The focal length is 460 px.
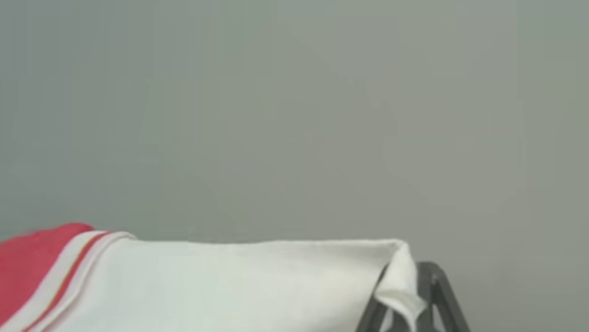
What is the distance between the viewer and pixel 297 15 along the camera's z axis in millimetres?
461

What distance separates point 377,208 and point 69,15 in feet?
1.24

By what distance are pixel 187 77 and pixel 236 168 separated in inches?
4.37

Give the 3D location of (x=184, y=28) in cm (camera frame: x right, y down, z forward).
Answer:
(-10.4, -13.3, 50.8)

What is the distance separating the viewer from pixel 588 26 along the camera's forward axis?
0.37 m

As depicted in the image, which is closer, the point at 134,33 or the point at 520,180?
the point at 520,180

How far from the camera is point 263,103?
516 mm

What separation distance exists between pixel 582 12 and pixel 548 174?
15.7 cm

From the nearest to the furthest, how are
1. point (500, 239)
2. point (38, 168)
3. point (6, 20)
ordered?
point (500, 239) < point (6, 20) < point (38, 168)

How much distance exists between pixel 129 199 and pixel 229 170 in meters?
0.16

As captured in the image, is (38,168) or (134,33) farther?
(38,168)

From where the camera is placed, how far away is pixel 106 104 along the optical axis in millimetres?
586

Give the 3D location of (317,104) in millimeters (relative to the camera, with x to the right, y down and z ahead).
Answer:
(26, -63, 495)

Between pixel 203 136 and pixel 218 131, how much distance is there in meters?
0.02

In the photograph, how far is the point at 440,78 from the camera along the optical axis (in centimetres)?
43.7

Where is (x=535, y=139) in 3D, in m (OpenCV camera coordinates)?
(0.239, -0.029, 0.428)

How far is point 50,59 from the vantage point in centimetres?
58.3

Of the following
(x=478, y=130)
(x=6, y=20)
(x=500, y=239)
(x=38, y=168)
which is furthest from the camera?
(x=38, y=168)

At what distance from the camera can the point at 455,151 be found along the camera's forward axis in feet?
1.52

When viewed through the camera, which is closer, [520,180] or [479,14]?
[479,14]

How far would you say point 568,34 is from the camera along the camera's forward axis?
0.38 meters

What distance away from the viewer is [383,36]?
1.444 feet

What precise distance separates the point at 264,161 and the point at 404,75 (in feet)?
0.63
